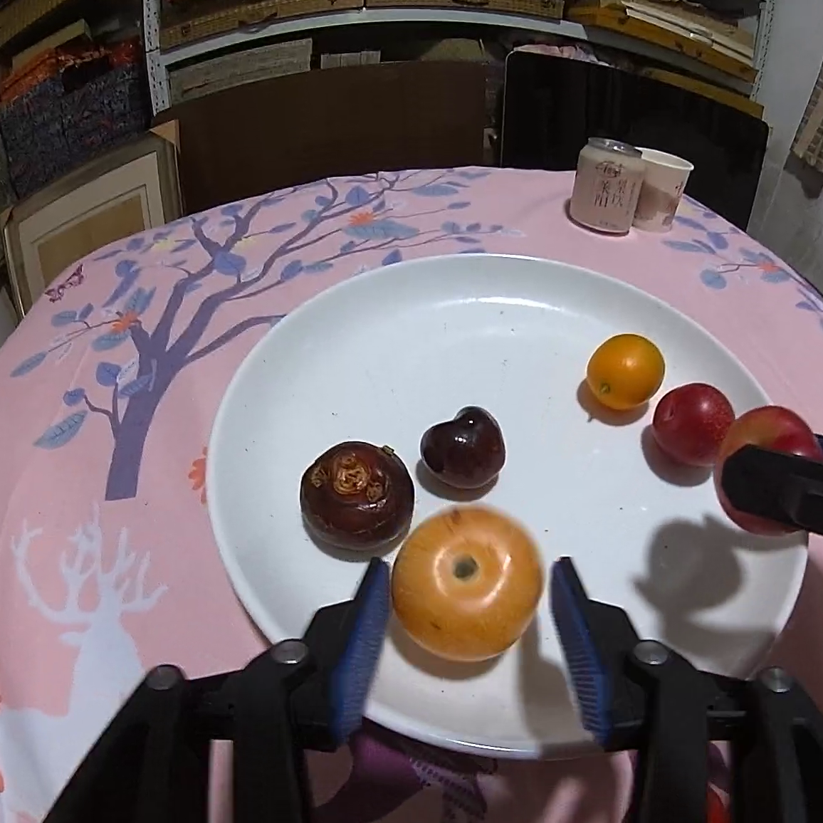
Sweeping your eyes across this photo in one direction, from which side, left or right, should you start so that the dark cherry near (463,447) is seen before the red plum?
left

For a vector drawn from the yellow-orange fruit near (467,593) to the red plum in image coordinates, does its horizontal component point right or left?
right

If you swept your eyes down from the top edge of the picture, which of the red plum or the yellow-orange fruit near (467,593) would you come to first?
the red plum

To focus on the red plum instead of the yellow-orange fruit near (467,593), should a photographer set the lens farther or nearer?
farther

